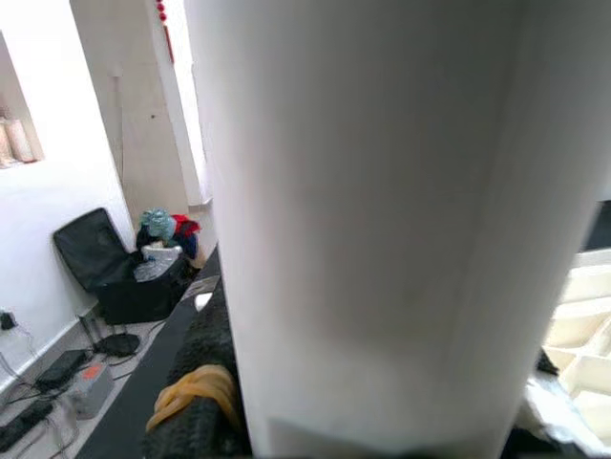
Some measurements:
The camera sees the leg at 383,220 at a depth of 3.9 centimeters.
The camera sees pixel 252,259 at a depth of 4.7 centimeters.
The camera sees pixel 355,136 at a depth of 3.6 centimeters.
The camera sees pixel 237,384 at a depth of 6.3 centimeters.
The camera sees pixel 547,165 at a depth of 3.8 centimeters.
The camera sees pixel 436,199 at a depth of 3.9 centimeters.
